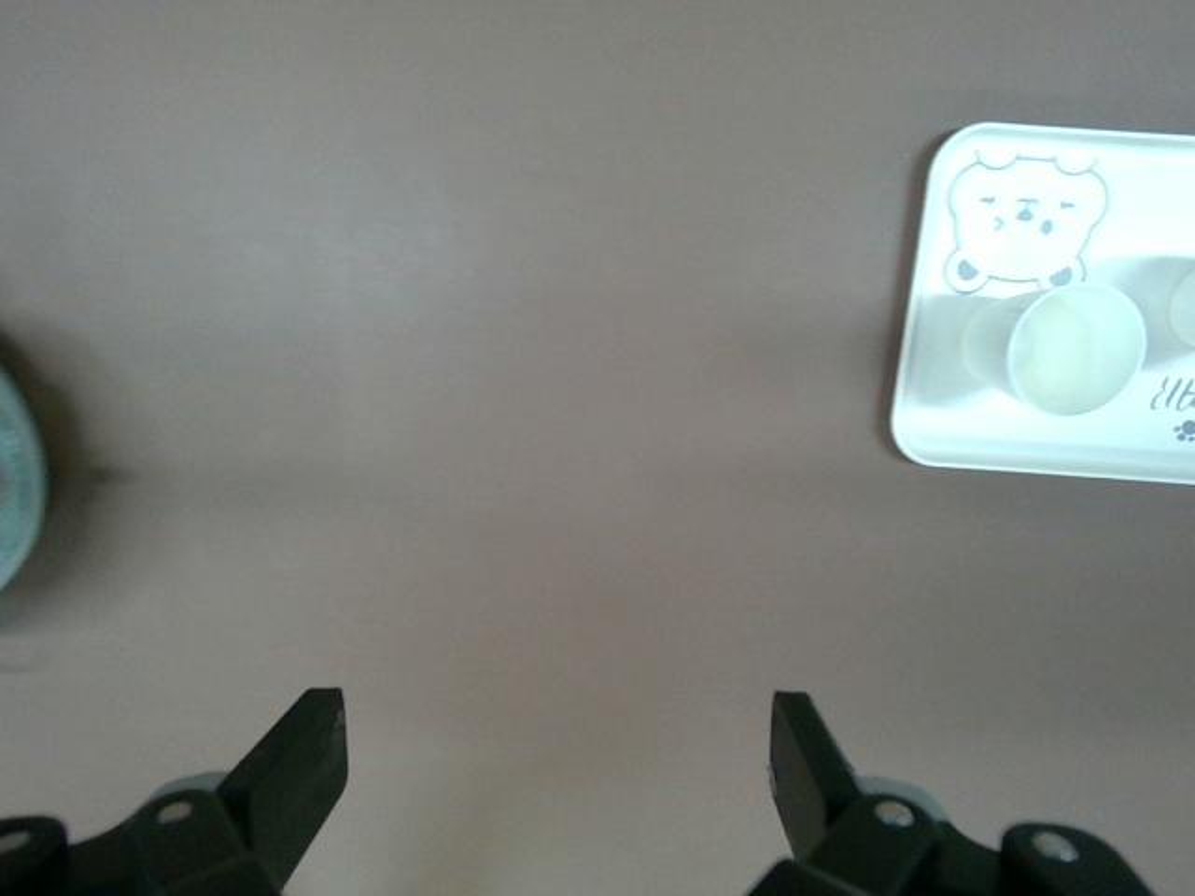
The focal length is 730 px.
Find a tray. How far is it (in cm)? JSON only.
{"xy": [971, 420], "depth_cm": 49.7}
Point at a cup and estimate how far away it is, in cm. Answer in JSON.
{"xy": [1074, 350], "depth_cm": 42.2}
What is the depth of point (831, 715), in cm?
55.3
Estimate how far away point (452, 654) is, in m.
0.550
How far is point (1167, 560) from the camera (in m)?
0.519
